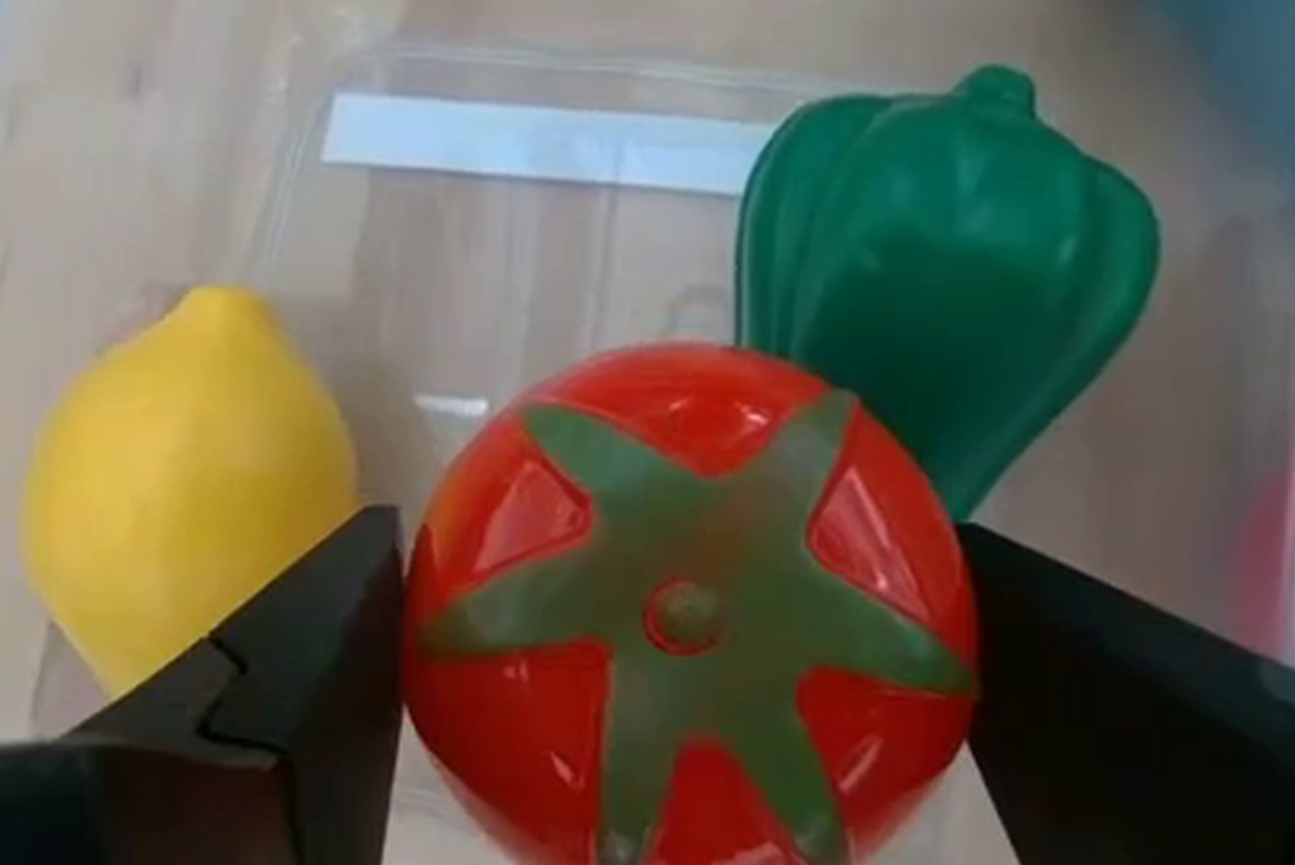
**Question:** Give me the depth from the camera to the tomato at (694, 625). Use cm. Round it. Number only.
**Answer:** 8

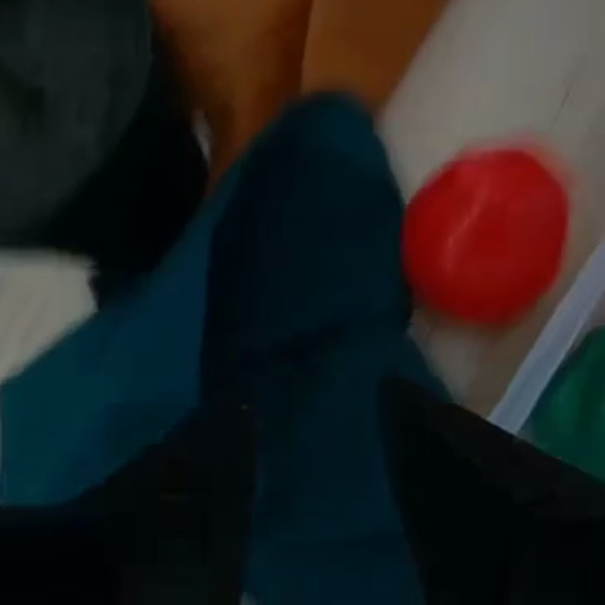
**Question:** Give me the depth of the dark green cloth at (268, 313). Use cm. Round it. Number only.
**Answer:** 22

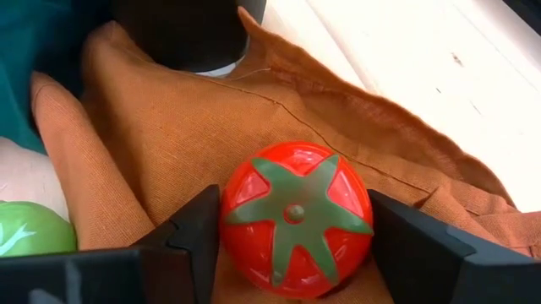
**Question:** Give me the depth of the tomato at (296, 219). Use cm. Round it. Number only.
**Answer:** 8

